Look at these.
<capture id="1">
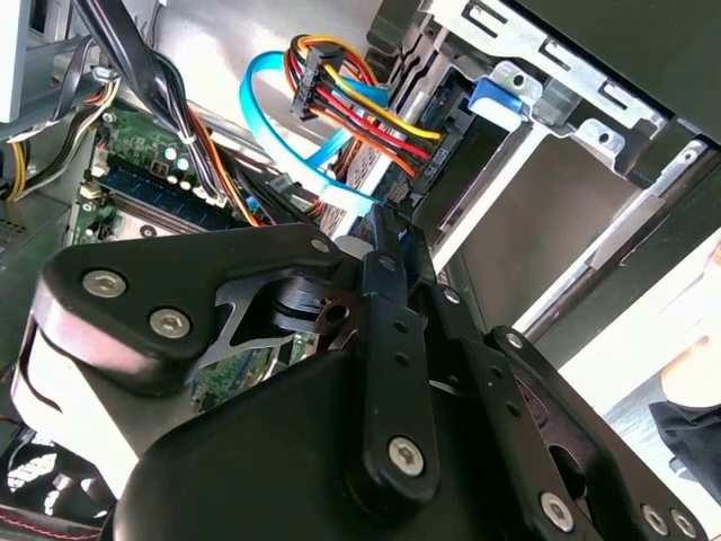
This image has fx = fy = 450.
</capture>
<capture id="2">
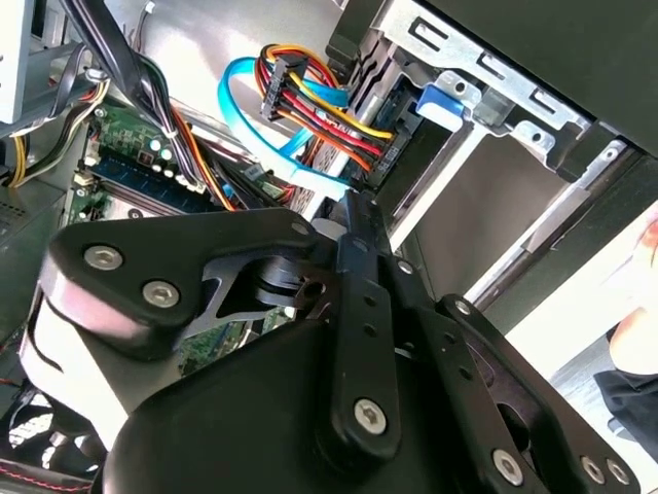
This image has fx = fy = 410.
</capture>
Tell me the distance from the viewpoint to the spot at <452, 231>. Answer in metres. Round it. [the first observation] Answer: 0.17 meters.
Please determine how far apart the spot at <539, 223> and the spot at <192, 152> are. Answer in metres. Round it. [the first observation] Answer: 0.19 meters.
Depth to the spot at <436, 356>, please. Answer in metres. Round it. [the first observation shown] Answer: 0.11 meters.
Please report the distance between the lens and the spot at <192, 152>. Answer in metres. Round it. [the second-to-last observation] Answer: 0.24 meters.
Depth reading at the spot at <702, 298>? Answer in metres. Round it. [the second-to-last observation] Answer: 0.37 meters.
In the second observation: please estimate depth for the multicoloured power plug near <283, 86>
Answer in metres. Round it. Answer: 0.15 meters.
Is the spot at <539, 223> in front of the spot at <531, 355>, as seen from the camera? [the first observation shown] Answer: No.
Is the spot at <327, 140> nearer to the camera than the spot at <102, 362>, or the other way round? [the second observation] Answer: The spot at <102, 362>.
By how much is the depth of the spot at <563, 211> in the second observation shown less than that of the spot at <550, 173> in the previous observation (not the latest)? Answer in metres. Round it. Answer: 0.08 meters.
